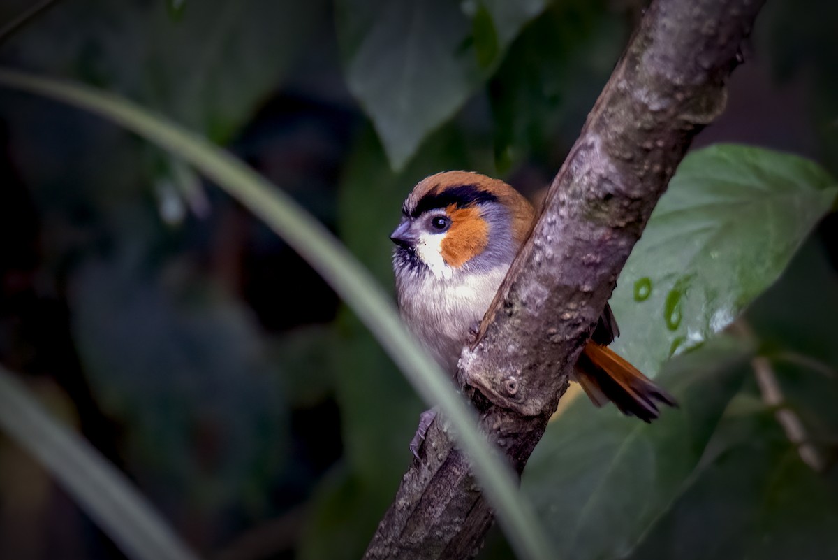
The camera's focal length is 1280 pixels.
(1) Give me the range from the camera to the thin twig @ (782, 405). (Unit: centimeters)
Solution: 37.3 cm
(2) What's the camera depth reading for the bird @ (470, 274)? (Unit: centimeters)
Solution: 33.6 cm
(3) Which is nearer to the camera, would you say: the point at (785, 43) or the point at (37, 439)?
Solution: the point at (37, 439)
